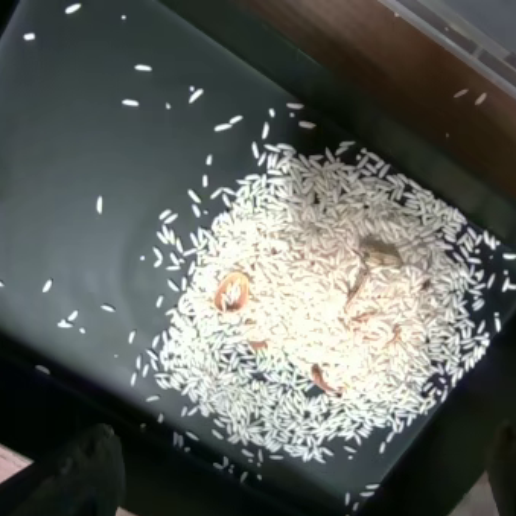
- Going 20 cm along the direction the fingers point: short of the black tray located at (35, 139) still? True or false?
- False.
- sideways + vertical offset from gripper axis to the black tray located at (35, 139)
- It's 11.0 cm to the left and 3.3 cm up in the gripper's frame.
